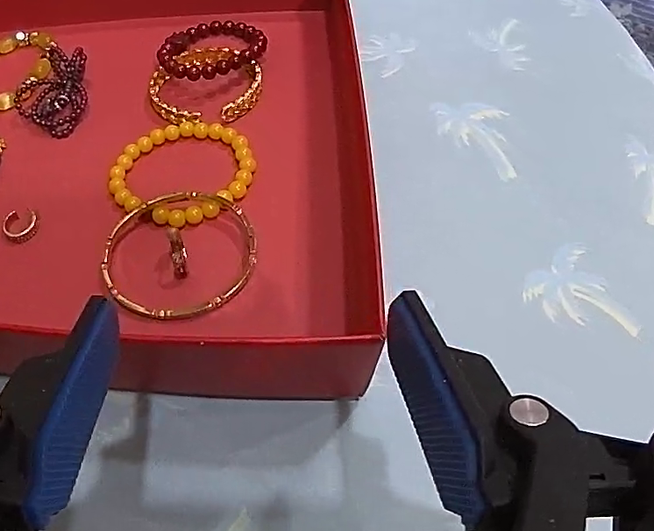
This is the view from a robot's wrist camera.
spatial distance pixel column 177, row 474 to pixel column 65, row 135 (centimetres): 18
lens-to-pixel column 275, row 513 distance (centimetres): 17
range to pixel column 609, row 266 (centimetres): 22
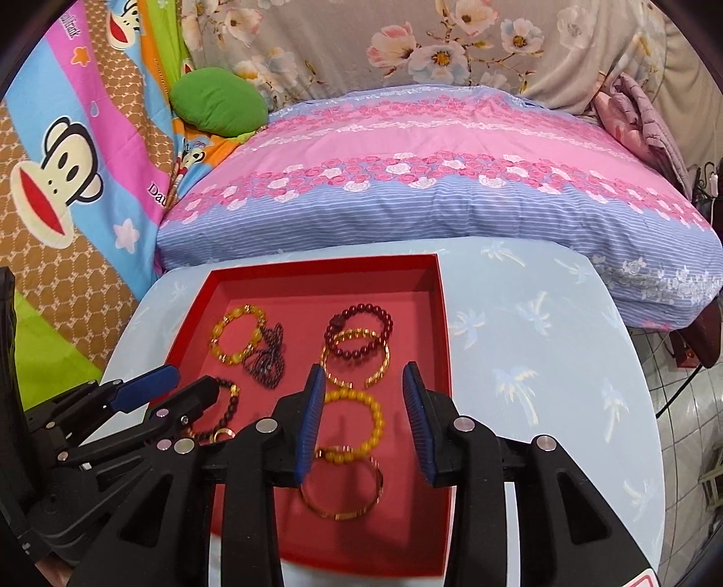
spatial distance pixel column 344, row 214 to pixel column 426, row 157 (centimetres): 19
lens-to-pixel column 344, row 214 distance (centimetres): 35
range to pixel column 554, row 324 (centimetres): 22
